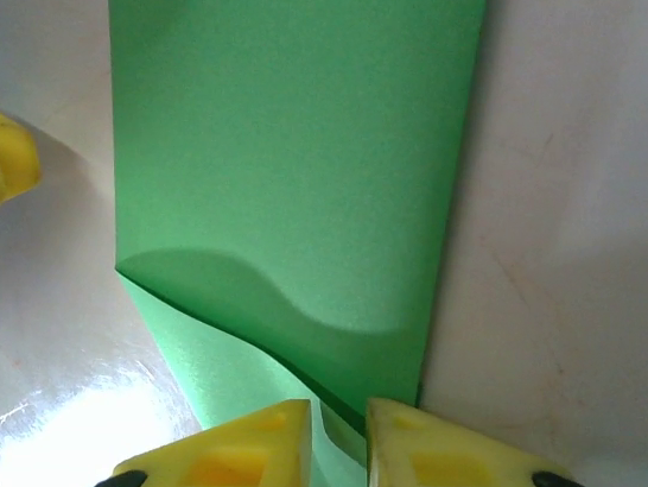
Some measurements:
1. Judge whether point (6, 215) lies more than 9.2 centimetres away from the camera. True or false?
true
